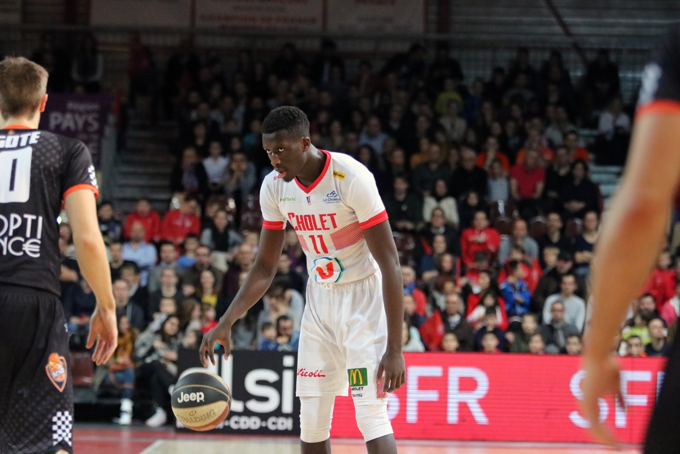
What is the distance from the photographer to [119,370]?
63.7ft

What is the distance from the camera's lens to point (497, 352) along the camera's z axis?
59.7 ft

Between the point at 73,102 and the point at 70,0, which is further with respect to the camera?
the point at 70,0

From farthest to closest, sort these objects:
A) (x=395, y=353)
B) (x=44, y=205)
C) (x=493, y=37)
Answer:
1. (x=493, y=37)
2. (x=395, y=353)
3. (x=44, y=205)

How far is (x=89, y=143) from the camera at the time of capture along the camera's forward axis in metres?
27.8

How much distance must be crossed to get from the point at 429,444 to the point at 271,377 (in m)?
1.85

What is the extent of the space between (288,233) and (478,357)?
19.5 ft

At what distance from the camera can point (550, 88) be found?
1233 inches

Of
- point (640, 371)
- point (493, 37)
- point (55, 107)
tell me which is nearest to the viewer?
point (640, 371)

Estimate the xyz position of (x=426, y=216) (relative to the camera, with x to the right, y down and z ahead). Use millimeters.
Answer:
(1371, -162, 25156)

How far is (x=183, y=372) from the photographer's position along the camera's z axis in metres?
17.1

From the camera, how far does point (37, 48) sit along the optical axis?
1362 inches

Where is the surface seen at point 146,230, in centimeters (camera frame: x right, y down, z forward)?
(-299, 5, 2455)

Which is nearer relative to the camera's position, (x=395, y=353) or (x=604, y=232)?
(x=604, y=232)

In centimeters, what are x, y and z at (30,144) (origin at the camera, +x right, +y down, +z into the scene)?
(-134, -36, 686)

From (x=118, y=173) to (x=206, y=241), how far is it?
26.6ft

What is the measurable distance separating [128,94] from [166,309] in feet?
47.7

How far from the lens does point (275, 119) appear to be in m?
8.73

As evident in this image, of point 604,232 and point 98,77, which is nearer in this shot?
point 604,232

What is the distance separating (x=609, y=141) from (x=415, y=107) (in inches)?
153

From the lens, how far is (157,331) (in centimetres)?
1969

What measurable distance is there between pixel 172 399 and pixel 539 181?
1758 cm

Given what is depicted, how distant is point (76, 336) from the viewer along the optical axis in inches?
778
